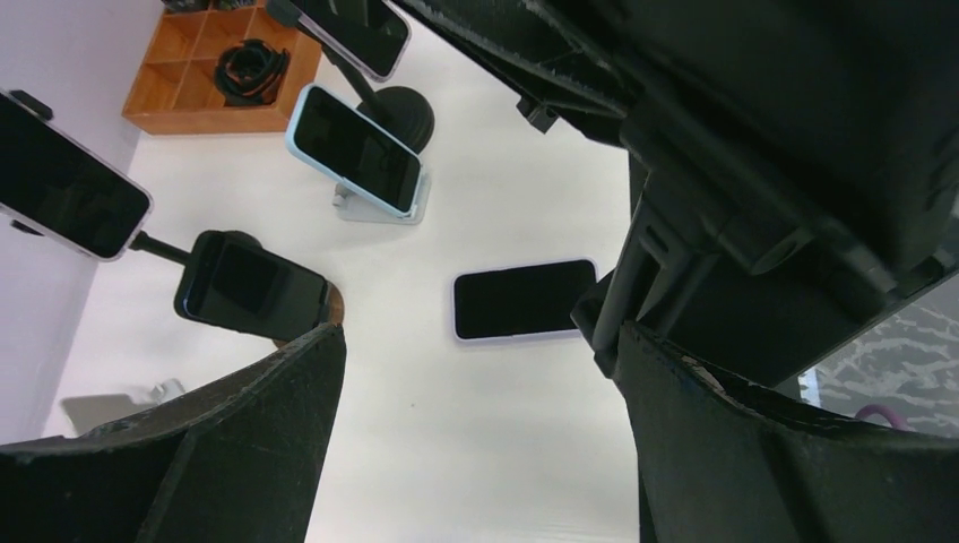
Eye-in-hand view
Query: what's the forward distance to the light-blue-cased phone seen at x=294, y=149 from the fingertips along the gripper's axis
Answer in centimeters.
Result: approx. 27.9 centimeters
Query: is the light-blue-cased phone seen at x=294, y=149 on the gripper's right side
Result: no
